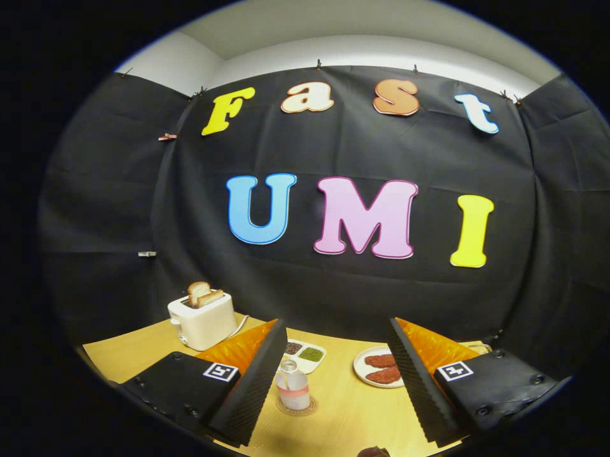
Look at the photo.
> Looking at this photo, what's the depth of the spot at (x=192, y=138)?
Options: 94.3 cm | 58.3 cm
94.3 cm
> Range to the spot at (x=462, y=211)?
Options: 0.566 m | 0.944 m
0.566 m
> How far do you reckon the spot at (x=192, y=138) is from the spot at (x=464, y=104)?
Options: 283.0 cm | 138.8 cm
138.8 cm
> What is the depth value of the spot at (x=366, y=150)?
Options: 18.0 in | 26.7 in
26.7 in
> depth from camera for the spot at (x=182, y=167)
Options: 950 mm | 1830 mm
950 mm
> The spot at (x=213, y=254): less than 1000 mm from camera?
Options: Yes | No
Yes
